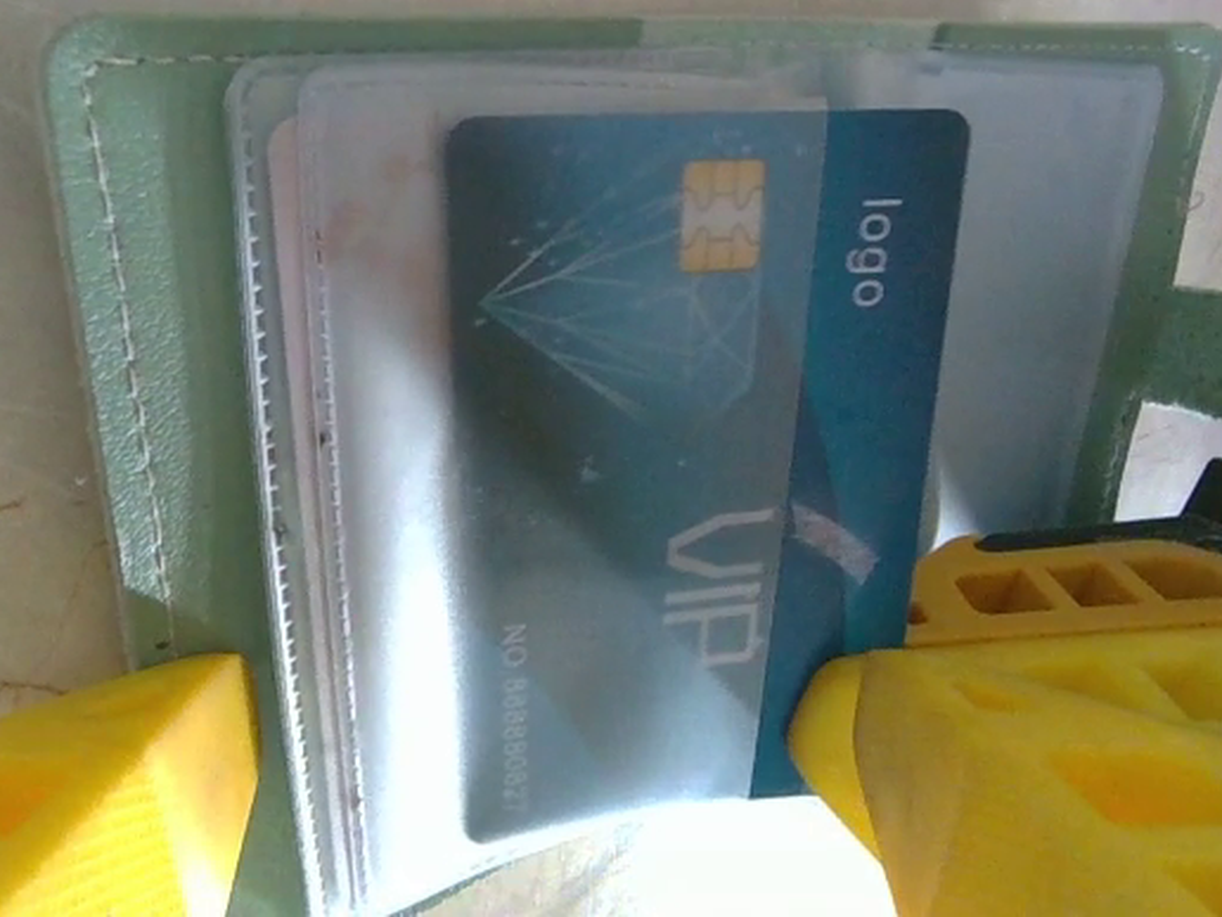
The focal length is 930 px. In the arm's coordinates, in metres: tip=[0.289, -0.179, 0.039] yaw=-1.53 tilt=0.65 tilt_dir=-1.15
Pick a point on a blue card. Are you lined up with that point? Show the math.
Blue card: at (631, 396)
Spot straight below the gripper: (521, 675)
Error right in the image: about 0.009 m
Error up in the image: about 0.031 m
Image right, in the arm's axes = (cos(yaw), sin(yaw)) = (cos(-1.53), sin(-1.53)) = (0.041, -0.999)
Image up, in the arm's axes = (-sin(yaw), cos(yaw)) = (0.999, 0.041)
Move = error right * image right + error up * image up = 0.009 * (0.041, -0.999) + 0.031 * (0.999, 0.041) = (0.031, -0.008) m
Target = tip + move = (0.289, -0.179) + (0.031, -0.008) = (0.320, -0.187) m
Length of the move = sqrt(0.031^2 + (-0.008)^2) = 0.032 m
Lined up (within 0.02 m)? 0.032 >= 0.02, so no
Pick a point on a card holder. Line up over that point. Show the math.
Card holder: at (136, 375)
Spot straight below the gripper: (521, 675)
Error right in the image: about -0.033 m
Error up in the image: about 0.036 m
Image right, in the arm's axes = (cos(yaw), sin(yaw)) = (cos(-1.53), sin(-1.53)) = (0.041, -0.999)
Image up, in the arm's axes = (-sin(yaw), cos(yaw)) = (0.999, 0.041)
Move = error right * image right + error up * image up = -0.033 * (0.041, -0.999) + 0.036 * (0.999, 0.041) = (0.035, 0.034) m
Target = tip + move = (0.289, -0.179) + (0.035, 0.034) = (0.324, -0.145) m
Length of the move = sqrt(0.035^2 + 0.034^2) = 0.049 m
Already lined up (within 0.02 m)? 0.049 >= 0.02, so no
